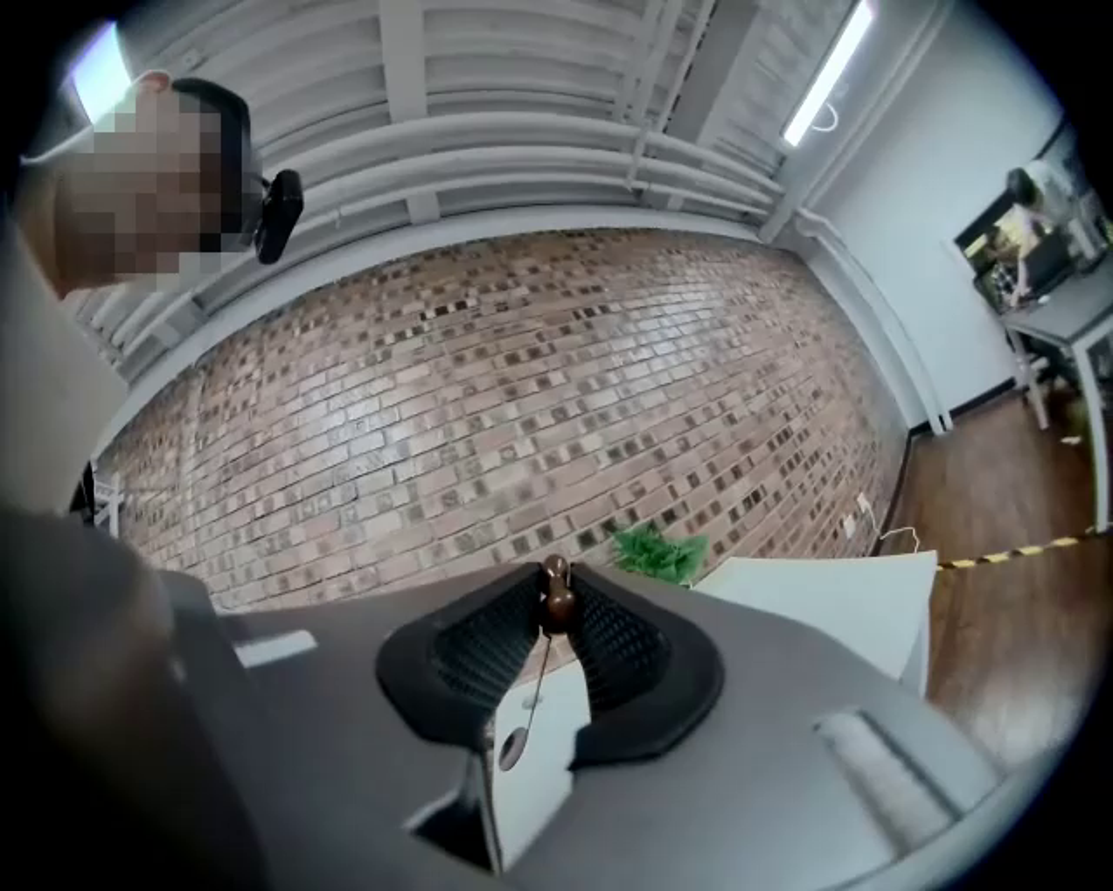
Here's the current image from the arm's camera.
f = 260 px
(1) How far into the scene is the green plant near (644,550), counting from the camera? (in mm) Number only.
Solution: 575
